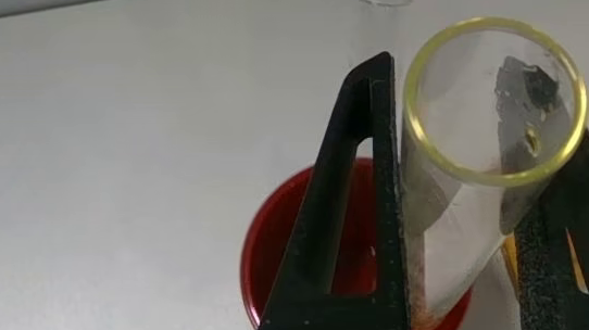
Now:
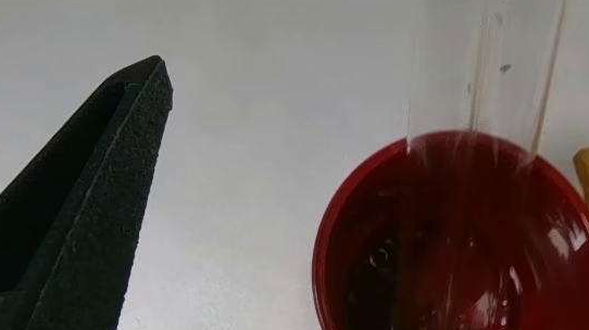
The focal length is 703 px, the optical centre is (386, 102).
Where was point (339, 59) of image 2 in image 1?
[283, 109]
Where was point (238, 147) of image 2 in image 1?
[199, 187]
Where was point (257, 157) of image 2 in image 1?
[215, 195]
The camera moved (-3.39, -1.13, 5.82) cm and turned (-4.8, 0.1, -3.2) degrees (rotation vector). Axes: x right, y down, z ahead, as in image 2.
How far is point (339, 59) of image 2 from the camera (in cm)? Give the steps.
Same point in image 1: (283, 109)
Lens distortion: small
Without the rotation = (283, 109) rotated by (4.8, -0.1, 3.2) degrees = (283, 44)
Disparity in x = 283 - 339 = -56 px
Pixels from centre = 283 - 386 = -103 px
Depth = (focal length · move right - pixels from centre · move ahead) / disparity = (703 · (-3.39) - (-103) · 5.82) / (-56) = (-2383.17 - (-599.46)) / (-56) = -1783.71 / (-56) = 31.9 cm
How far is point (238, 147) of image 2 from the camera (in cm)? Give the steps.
Same point in image 1: (199, 187)
Lens distortion: small
Without the rotation = (199, 187) rotated by (4.8, -0.1, 3.2) degrees = (196, 117)
Disparity in x = 196 - 238 = -42 px
Pixels from centre = 196 - 386 = -190 px
Depth = (focal length · move right - pixels from centre · move ahead) / disparity = (703 · (-3.39) - (-190) · 5.82) / (-42) = (-2383.17 - (-1105.8)) / (-42) = -1277.37 / (-42) = 30.4 cm
